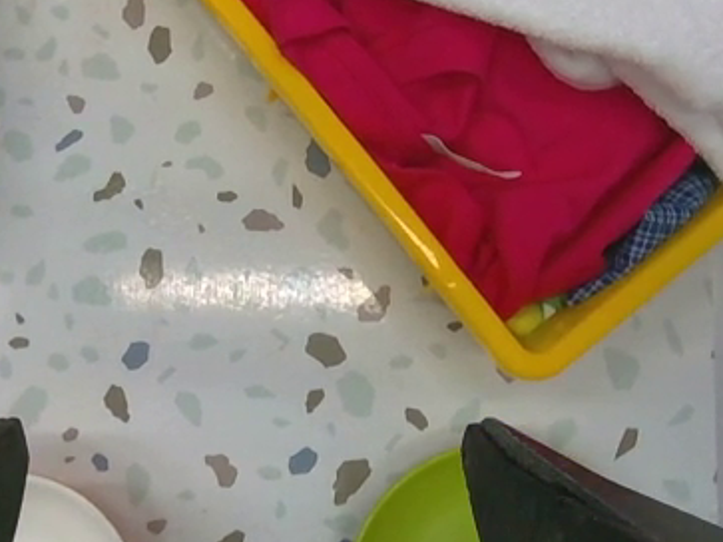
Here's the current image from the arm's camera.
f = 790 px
Robot gripper question: is the pink cloth @ <407, 70> within 30 cm of the fingertips in a straight line?
Yes
Could you check if the yellow tray @ <540, 353> is to the left or right of the pink cloth @ <407, 70> in this image?
Right
